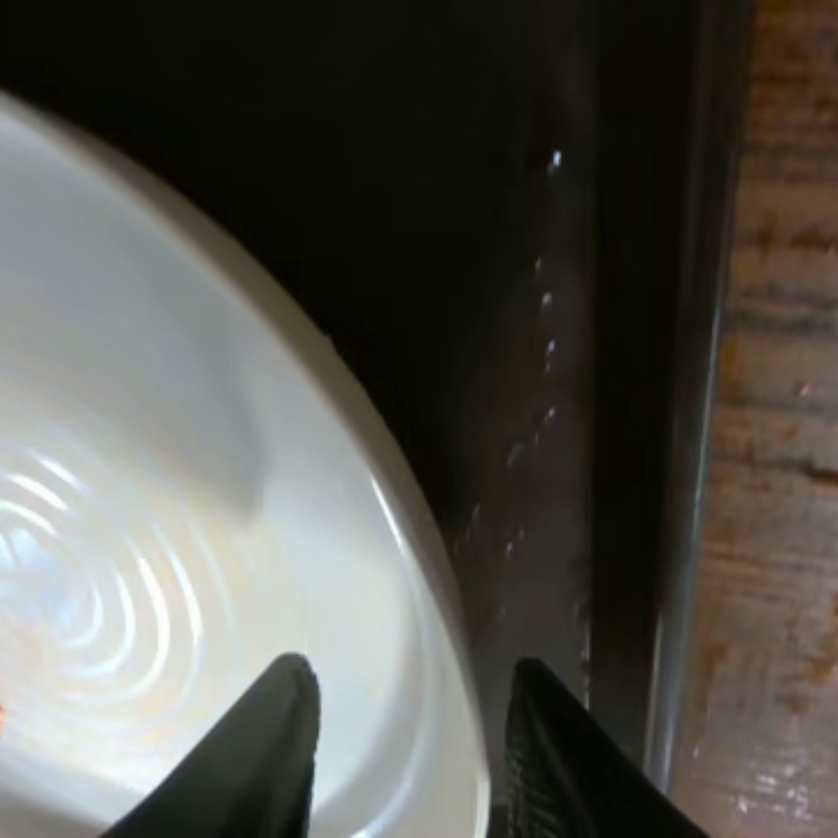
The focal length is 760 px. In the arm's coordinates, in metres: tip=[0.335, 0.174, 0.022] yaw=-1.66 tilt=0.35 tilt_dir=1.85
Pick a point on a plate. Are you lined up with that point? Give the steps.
Plate: at (43, 489)
Going straight down, the gripper lands at: (469, 537)
Offset right in the picture ≈ -0.077 m
Offset up in the picture ≈ -0.003 m
Picture right, in the arm's axes = (cos(yaw), sin(yaw)) = (cos(-1.66), sin(-1.66)) = (-0.089, -0.996)
Picture up, in the arm's axes = (-sin(yaw), cos(yaw)) = (0.996, -0.089)
Move = offset right × picture right + offset up × picture up = -0.077 × (-0.089, -0.996) + (-0.003) × (0.996, -0.089) = (0.004, 0.077) m
Goal = tip + move = (0.335, 0.174) + (0.004, 0.077) = (0.339, 0.251) m
Length of the move = √(0.004² + 0.077²) = 0.077 m
Lined up (within 0.02 m)? 0.077 ≥ 0.02, so no
